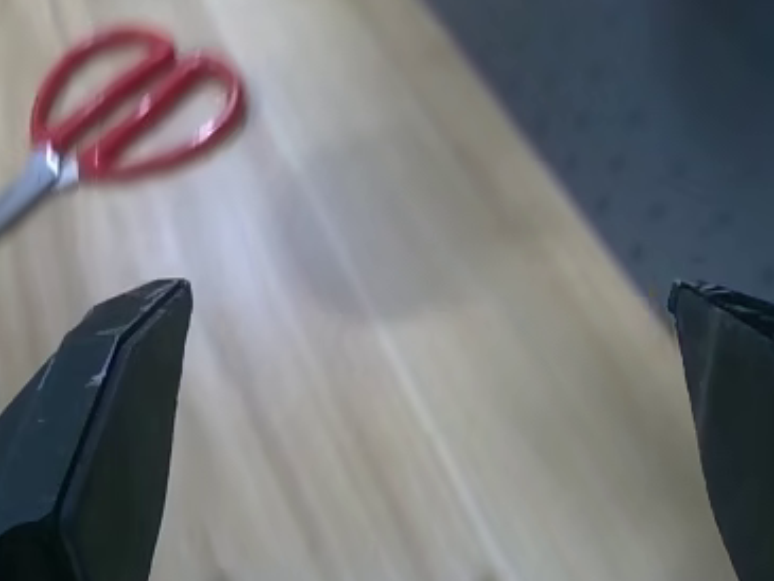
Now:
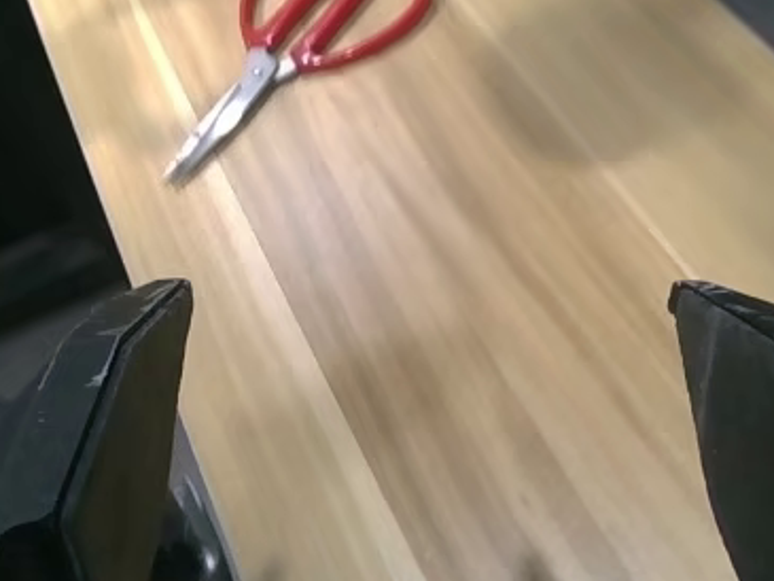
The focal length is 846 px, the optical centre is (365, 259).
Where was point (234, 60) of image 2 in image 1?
[18, 161]
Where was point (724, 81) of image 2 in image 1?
[520, 240]
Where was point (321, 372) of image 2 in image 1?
hidden
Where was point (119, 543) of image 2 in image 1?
on the gripper
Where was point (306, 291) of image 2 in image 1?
hidden
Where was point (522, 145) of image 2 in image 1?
[298, 288]
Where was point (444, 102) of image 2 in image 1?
[227, 230]
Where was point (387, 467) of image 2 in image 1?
out of view
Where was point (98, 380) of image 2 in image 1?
on the gripper
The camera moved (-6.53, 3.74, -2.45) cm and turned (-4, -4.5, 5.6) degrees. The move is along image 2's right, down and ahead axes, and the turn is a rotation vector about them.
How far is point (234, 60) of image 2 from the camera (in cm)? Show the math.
Same point in image 1: (18, 161)
Lens distortion: small
With the camera's turn undone = (18, 161) rotated by (4, 4.5, -5.6) degrees = (80, 135)
Shift in x = 80 - 234 = -154 px
Pixels from centre = 80 - 365 = -285 px
Depth = (focal length * move right - pixels from centre * move ahead) / shift = (846 * (-6.53) - (-285) * (-2.45)) / (-154) = (-5524.38 - 698.25) / (-154) = -6222.63 / (-154) = 40.4 cm
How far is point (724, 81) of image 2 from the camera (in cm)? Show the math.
Same point in image 1: (520, 240)
Lens distortion: small
With the camera's turn undone = (520, 240) rotated by (4, 4.5, -5.6) degrees = (585, 161)
Shift in x = 585 - 724 = -139 px
Pixels from centre = 585 - 365 = 220 px
Depth = (focal length * move right - pixels from centre * move ahead) / shift = (846 * (-6.53) - 220 * (-2.45)) / (-139) = (-5524.38 - (-539)) / (-139) = -4985.38 / (-139) = 35.9 cm
